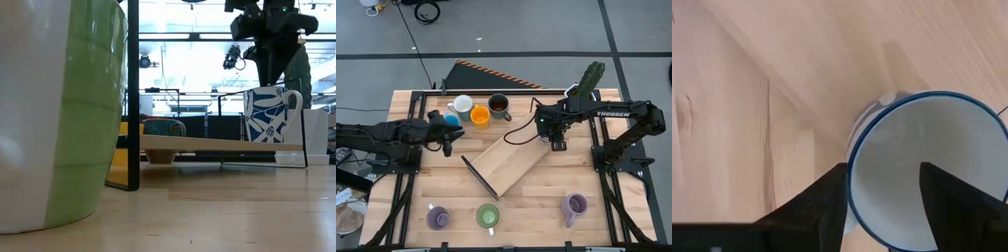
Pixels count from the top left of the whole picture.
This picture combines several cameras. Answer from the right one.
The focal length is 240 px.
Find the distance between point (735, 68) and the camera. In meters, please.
0.25 meters.
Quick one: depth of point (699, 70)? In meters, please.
0.25 meters.
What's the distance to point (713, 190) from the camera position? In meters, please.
0.28 meters.
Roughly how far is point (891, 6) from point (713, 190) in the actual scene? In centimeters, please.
26 centimeters.
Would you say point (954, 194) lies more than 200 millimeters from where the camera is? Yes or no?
No.
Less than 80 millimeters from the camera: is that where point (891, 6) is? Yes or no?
No.
